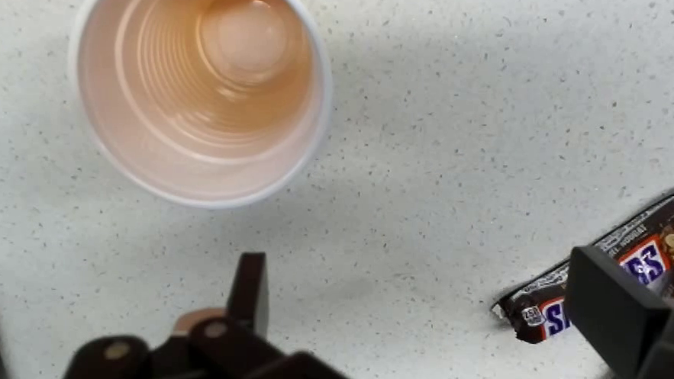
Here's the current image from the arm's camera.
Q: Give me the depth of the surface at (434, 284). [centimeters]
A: 36.2 centimeters.
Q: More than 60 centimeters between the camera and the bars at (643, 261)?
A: Nope.
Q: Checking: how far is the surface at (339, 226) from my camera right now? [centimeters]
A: 34.7 centimeters.
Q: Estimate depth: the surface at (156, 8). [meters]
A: 0.229 meters.
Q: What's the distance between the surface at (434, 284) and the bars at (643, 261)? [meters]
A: 0.119 meters.
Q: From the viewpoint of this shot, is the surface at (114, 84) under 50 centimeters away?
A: Yep.
